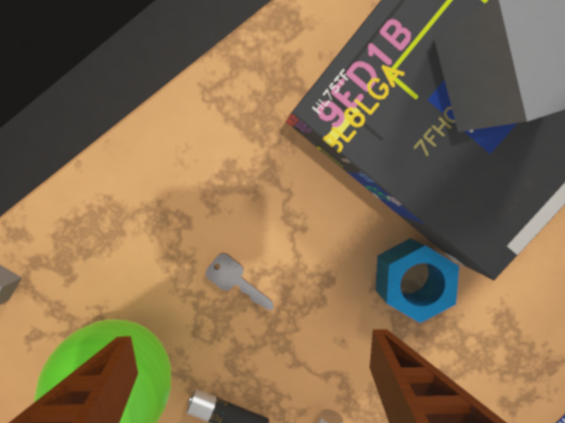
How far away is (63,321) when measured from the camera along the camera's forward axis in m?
0.215

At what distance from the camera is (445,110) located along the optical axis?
17.2 centimetres

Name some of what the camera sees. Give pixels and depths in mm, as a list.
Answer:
- nut (432, 290): 216 mm
- ball (146, 384): 171 mm
- box (421, 141): 174 mm
- key (234, 277): 214 mm
- cube (545, 49): 128 mm
- battery (228, 415): 216 mm

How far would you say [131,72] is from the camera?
2.554ft

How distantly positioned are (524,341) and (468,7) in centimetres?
19.8

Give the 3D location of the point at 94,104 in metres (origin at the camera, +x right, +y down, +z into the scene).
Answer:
(-0.433, -0.244, 0.782)

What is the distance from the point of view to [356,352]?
0.229m

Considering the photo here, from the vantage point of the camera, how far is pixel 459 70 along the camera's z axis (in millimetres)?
158

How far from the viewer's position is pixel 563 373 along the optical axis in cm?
24.0

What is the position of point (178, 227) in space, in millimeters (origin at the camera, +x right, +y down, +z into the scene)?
(-63, 9, 211)

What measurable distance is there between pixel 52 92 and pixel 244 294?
81.3cm

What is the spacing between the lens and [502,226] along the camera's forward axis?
0.182 metres

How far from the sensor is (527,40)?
0.127m

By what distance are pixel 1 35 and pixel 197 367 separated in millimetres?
654

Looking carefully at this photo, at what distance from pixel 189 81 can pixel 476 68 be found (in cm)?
14.2
